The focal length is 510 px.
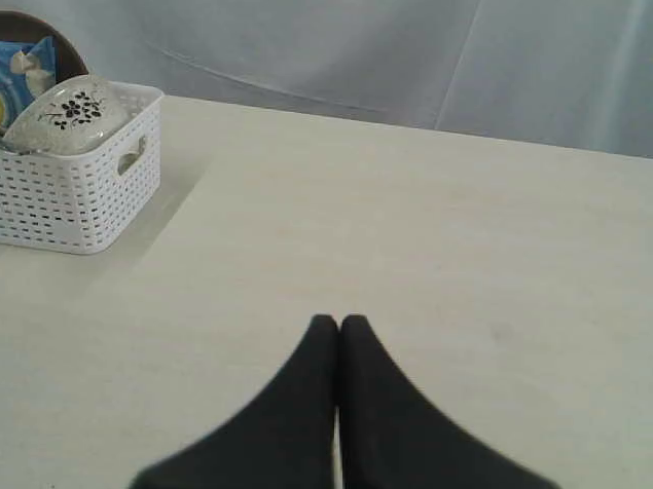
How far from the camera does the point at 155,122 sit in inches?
17.66

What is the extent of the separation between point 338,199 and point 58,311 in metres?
0.261

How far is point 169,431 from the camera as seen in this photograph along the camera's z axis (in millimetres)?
289

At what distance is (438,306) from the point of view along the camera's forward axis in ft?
1.276

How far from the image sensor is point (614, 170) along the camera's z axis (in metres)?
0.600

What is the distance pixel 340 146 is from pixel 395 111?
0.318 metres

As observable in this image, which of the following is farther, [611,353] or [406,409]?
[611,353]

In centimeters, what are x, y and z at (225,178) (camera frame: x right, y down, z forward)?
(-10.2, -6.8, 51.3)

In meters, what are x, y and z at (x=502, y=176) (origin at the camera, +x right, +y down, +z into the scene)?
(0.196, -0.076, 0.566)

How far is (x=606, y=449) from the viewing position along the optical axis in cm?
30.5

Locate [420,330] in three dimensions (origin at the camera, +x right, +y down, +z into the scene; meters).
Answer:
(0.067, 0.062, 0.367)

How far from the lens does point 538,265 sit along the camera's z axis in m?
0.441

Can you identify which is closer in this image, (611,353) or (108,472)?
(108,472)

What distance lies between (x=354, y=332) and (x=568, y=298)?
1.176 feet

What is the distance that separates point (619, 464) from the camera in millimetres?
298

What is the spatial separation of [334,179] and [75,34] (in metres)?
0.521

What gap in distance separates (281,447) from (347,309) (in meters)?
0.315

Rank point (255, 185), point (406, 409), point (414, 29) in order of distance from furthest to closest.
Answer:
1. point (414, 29)
2. point (255, 185)
3. point (406, 409)

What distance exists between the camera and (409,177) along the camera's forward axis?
0.548m

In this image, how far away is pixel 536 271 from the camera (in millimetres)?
435

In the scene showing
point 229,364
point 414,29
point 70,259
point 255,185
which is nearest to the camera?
point 229,364

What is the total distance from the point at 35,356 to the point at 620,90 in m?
0.888
